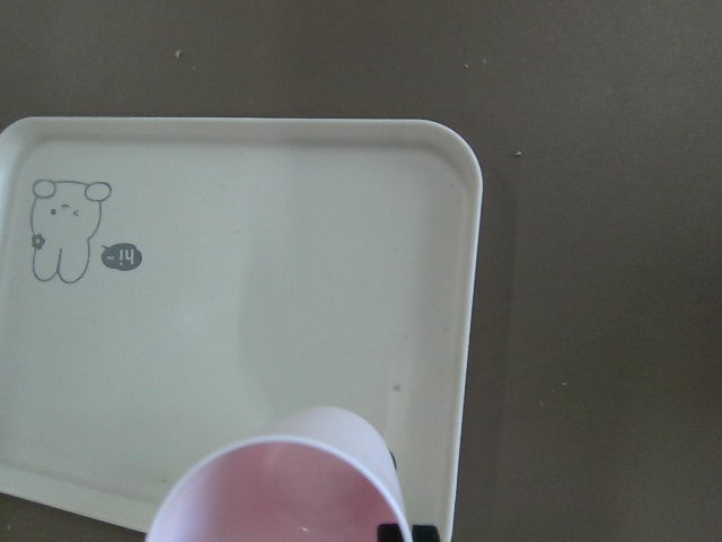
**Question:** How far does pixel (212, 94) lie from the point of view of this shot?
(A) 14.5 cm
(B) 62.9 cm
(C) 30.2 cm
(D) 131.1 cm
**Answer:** (C)

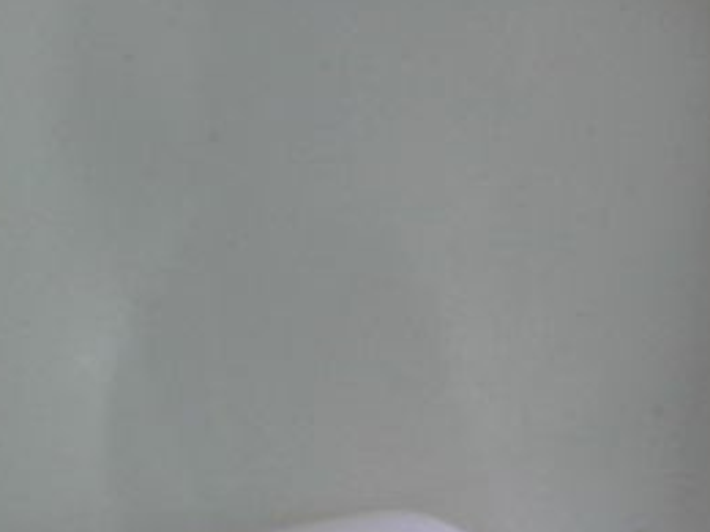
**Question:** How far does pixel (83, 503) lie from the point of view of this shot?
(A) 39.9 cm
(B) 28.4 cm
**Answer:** (B)

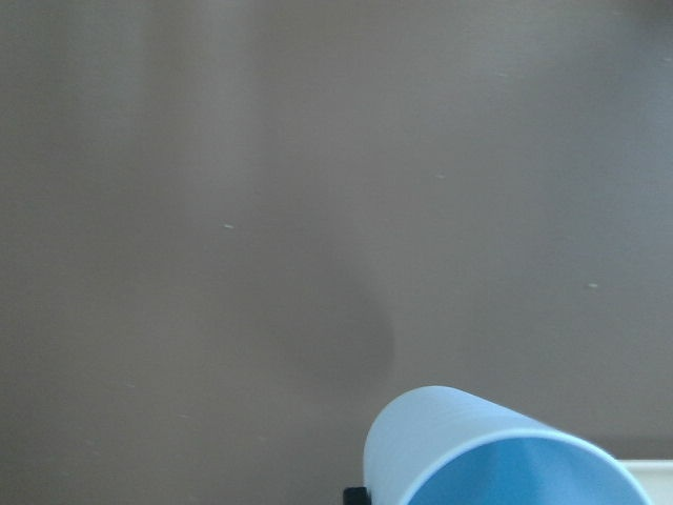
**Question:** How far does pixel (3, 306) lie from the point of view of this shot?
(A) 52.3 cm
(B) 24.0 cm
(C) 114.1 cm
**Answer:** (B)

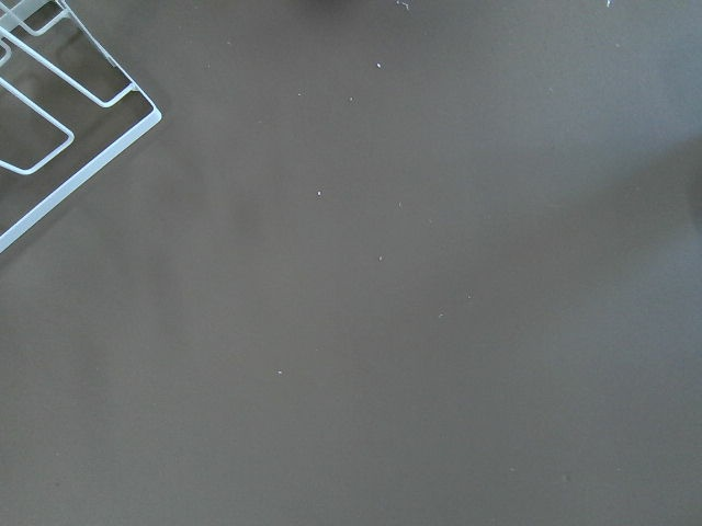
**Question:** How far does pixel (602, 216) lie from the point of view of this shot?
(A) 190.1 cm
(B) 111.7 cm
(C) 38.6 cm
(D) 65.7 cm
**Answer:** (C)

